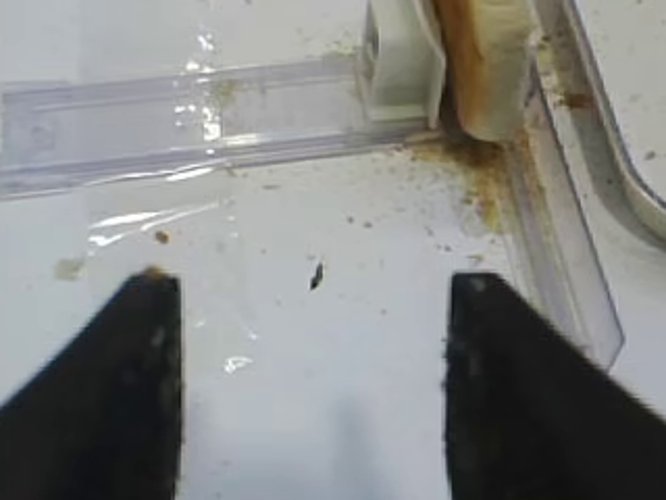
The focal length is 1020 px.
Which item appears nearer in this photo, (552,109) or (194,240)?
(194,240)

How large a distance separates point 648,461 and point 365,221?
0.765 ft

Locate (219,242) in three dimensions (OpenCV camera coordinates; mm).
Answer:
(-34, -2, 307)

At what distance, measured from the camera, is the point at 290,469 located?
11.02 inches

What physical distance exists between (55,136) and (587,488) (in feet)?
0.89

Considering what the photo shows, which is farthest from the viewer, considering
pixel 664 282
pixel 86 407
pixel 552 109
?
pixel 552 109

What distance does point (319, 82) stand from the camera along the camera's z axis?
333 millimetres

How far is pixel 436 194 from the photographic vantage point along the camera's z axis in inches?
12.45

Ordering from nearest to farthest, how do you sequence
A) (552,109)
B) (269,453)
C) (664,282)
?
(269,453)
(664,282)
(552,109)

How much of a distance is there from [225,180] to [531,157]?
9.7 cm

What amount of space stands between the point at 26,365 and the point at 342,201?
0.10 meters

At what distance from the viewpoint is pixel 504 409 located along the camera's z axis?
96 mm

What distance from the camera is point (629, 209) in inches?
12.46

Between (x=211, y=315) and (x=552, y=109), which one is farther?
(x=552, y=109)

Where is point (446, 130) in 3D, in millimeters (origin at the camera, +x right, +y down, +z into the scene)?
(36, -38, 326)

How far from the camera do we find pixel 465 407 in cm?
11.1

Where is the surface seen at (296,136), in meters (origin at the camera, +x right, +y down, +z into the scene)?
(-0.012, -0.036, 0.323)

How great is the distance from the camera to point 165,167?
1.041ft

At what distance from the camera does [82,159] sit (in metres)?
0.32

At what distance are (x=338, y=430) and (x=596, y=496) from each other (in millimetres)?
213

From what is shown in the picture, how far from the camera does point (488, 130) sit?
0.927 ft

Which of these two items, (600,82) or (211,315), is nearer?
(211,315)

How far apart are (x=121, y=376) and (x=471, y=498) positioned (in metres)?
0.04
